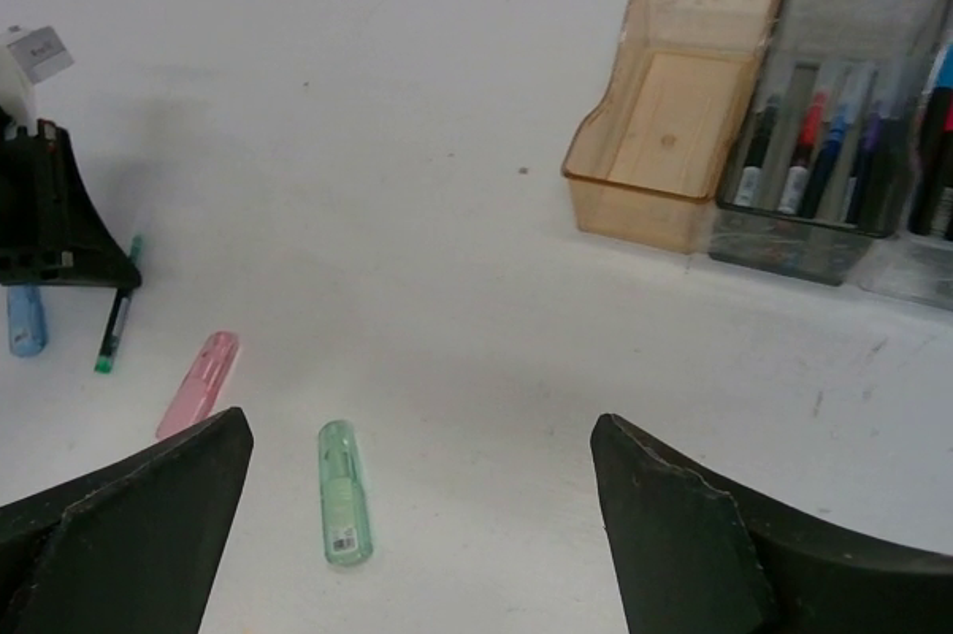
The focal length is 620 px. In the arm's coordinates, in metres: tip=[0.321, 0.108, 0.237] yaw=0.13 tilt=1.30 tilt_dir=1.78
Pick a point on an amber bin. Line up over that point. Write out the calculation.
Amber bin: at (660, 206)
Going straight down, the gripper lands at: (536, 536)
Error right in the picture: about 0.083 m
Error up in the picture: about 0.161 m
Picture right, in the arm's axes = (cos(yaw), sin(yaw)) = (cos(0.13), sin(0.13)) = (0.992, 0.130)
Picture up, in the arm's axes = (-sin(yaw), cos(yaw)) = (-0.130, 0.992)
Move = error right * picture right + error up * picture up = 0.083 * (0.992, 0.130) + 0.161 * (-0.130, 0.992) = (0.061, 0.171) m
Goal = tip + move = (0.321, 0.108) + (0.061, 0.171) = (0.382, 0.279) m
Distance to move = sqrt(0.061^2 + 0.171^2) = 0.182 m
Lined up before moving (within 0.02 m)? 0.182 >= 0.02, so no
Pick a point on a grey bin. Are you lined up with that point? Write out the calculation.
Grey bin: at (826, 230)
Going straight down, the gripper lands at: (536, 536)
Error right in the picture: about 0.154 m
Error up in the picture: about 0.129 m
Picture right, in the arm's axes = (cos(yaw), sin(yaw)) = (cos(0.13), sin(0.13)) = (0.992, 0.130)
Picture up, in the arm's axes = (-sin(yaw), cos(yaw)) = (-0.130, 0.992)
Move = error right * picture right + error up * picture up = 0.154 * (0.992, 0.130) + 0.129 * (-0.130, 0.992) = (0.136, 0.148) m
Goal = tip + move = (0.321, 0.108) + (0.136, 0.148) = (0.457, 0.256) m
Distance to move = sqrt(0.136^2 + 0.148^2) = 0.201 m
Lined up (within 0.02 m)? 0.201 >= 0.02, so no
